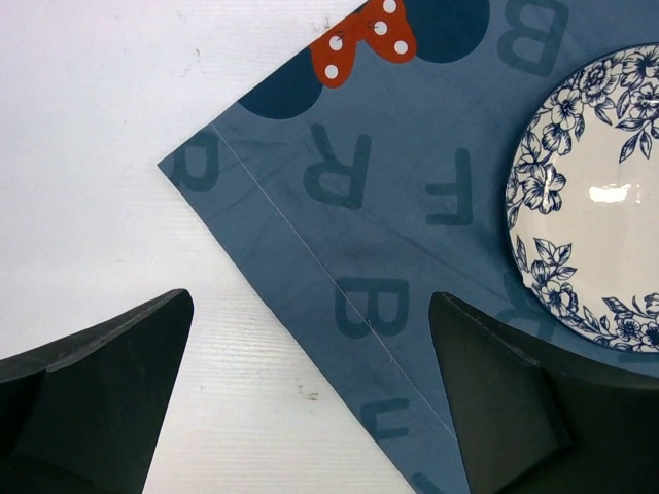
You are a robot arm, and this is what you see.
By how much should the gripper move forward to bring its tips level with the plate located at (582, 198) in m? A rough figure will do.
Close to 0.14m.
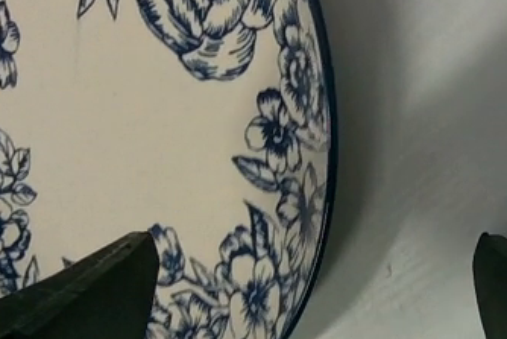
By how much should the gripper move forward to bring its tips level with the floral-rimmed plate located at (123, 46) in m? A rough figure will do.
Close to 0.08m.
